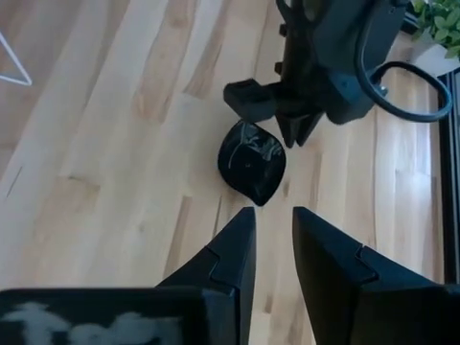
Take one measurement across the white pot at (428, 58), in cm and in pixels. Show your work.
Real span ≈ 7.5 cm
Opposite edges: (415, 44), (448, 71)
Span in the image = √((448 − 415)² + (71 − 44)²) = 43 px
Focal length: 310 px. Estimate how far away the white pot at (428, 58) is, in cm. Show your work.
Distance from the camera = focal length × real span / span in the image = 310 × 7.5 / 43 = 54.1 cm
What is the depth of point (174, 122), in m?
0.384
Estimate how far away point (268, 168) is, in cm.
36.7
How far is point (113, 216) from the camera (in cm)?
33.2
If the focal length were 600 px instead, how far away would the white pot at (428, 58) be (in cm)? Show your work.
Distance from the camera = focal length × real span / span in the image = 600 × 7.5 / 43 = 104.7 cm
